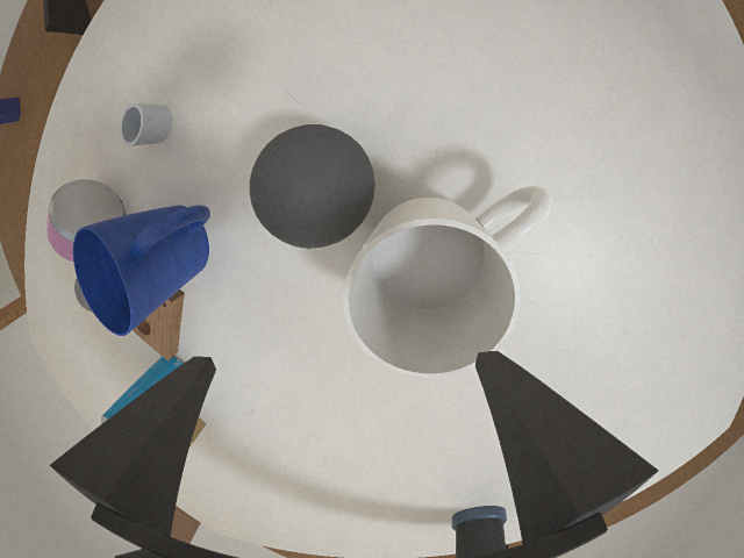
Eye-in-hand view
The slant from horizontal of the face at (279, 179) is 11 degrees.
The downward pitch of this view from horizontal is 65 degrees.
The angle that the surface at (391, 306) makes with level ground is 89 degrees.
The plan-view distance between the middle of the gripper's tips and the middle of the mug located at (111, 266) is 0.172 meters.
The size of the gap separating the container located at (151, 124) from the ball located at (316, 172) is 0.115 meters.
